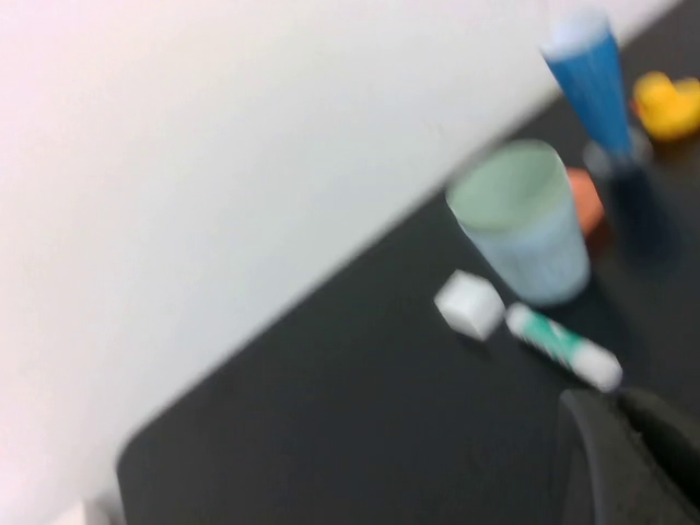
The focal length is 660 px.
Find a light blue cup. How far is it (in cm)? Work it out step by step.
Location: (511, 202)
Edge pixels: (488, 156), (572, 296)
Apparent size = sqrt((572 - 488)**2 + (296 - 156)**2) = 163 px
Real size ~ 12.1 cm
Depth = focal length * real size / apparent size = 660 * 12.1 / 163 = 49.0 cm
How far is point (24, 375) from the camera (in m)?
0.573
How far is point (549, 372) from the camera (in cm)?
45.7
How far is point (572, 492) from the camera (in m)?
0.107
